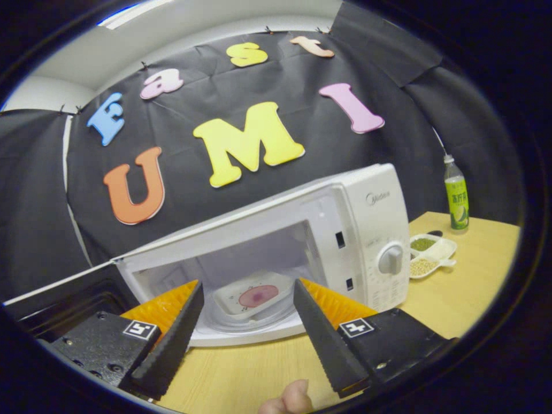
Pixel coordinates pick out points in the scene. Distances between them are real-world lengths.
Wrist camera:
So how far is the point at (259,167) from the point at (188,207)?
302 millimetres.
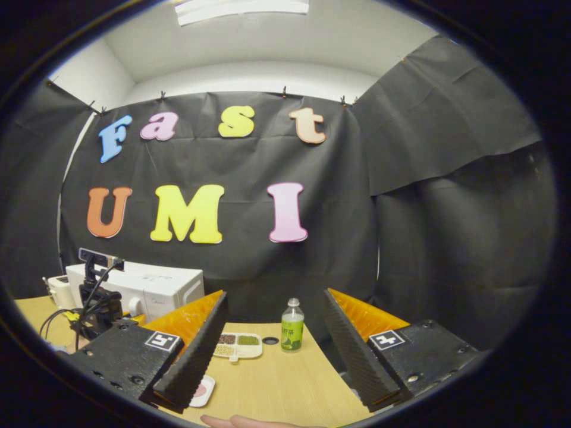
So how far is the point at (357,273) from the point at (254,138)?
878 millimetres.
